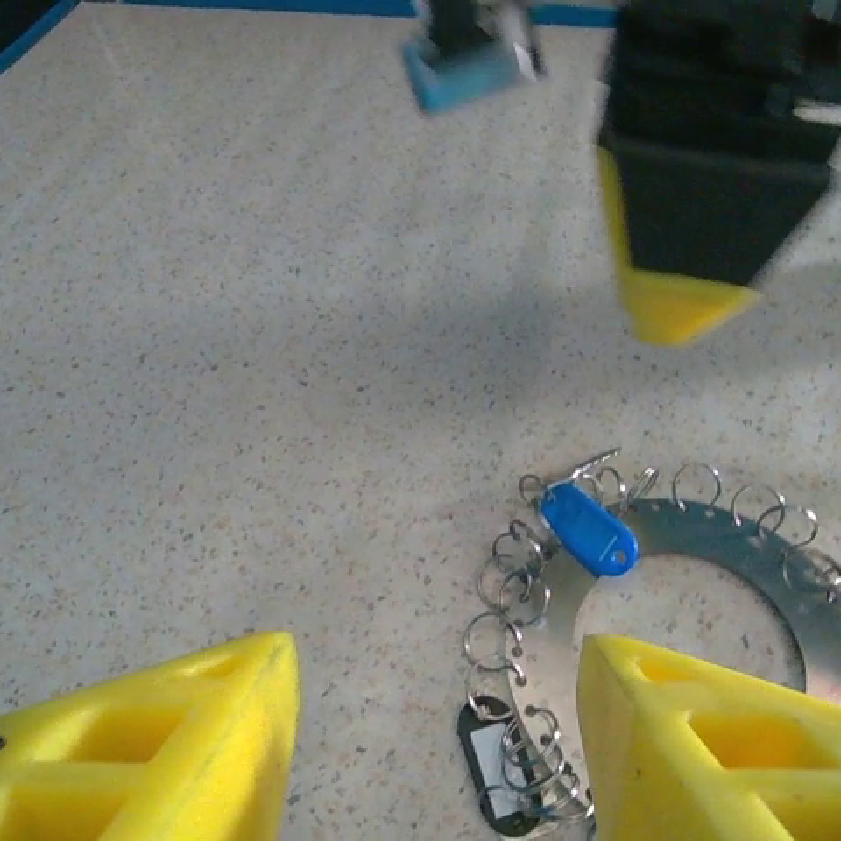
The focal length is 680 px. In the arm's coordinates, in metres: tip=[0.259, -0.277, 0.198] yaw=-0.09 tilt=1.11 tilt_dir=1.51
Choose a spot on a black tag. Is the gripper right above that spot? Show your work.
Black tag: at (484, 763)
Where the gripper would land: (476, 822)
Gap right in the picture ≈ 0.004 m
Gap up in the picture ≈ 0.019 m
Picture right, in the arm's axes = (cos(yaw), sin(yaw)) = (cos(-0.09), sin(-0.09)) = (0.996, -0.090)
Picture up, in the arm's axes = (-sin(yaw), cos(yaw)) = (0.090, 0.996)
Move = gap right · picture right + gap up · picture up = 0.004 · (0.996, -0.090) + 0.019 · (0.090, 0.996) = (0.006, 0.019) m
Goal = tip + move = (0.259, -0.277) + (0.006, 0.019) = (0.265, -0.258) m
Length of the move = √(0.006² + 0.019²) = 0.01992 m
Lined up (within 0.02 m)? 0.01992 < 0.02, so yes
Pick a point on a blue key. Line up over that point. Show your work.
Blue key: at (589, 528)
Where the gripper would land: (476, 822)
Gap right in the picture ≈ 0.052 m
Gap up in the picture ≈ 0.106 m
Picture right, in the arm's axes = (cos(yaw), sin(yaw)) = (cos(-0.09), sin(-0.09)) = (0.996, -0.090)
Picture up, in the arm's axes = (-sin(yaw), cos(yaw)) = (0.090, 0.996)
Move = gap right · picture right + gap up · picture up = 0.052 · (0.996, -0.090) + 0.106 · (0.090, 0.996) = (0.061, 0.101) m
Goal = tip + move = (0.259, -0.277) + (0.061, 0.101) = (0.320, -0.176) m
Length of the move = √(0.061² + 0.101²) = 0.118 m
Lined up before the move (within 0.02 m)? 0.118 ≥ 0.02, so no
